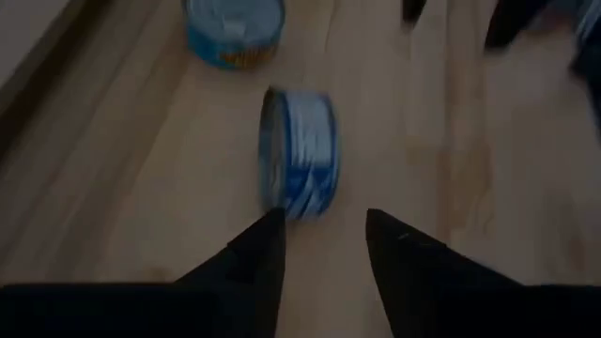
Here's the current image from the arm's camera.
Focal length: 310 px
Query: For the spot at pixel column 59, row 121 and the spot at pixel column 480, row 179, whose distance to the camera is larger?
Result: spot at pixel column 480, row 179
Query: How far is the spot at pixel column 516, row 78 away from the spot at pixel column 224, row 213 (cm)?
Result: 36.3
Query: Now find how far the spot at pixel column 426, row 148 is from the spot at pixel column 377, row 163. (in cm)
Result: 5.6
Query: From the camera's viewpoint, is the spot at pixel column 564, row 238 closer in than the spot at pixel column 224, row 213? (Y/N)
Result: N
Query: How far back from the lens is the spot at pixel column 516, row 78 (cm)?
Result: 35.4
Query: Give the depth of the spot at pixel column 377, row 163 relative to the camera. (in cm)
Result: 26.5
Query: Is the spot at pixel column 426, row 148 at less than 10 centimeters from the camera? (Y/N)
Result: N
